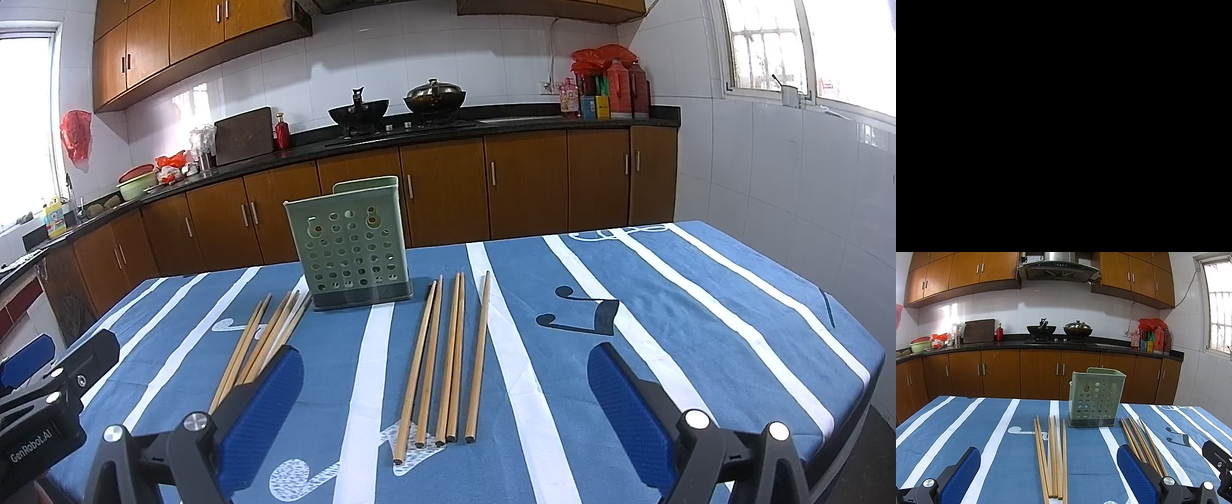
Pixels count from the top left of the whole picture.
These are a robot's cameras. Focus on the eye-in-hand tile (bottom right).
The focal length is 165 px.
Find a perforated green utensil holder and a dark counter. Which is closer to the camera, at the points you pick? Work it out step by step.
Perforated green utensil holder: at (1093, 398), depth ~ 38.6 cm
Dark counter: at (1049, 347), depth ~ 144.7 cm
Comparison: 38.6 < 144.7
Answer: perforated green utensil holder
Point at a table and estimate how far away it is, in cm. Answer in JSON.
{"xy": [956, 435], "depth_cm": 35.0}
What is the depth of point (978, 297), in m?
1.691
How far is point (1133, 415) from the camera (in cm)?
48.7
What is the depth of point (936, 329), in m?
1.788
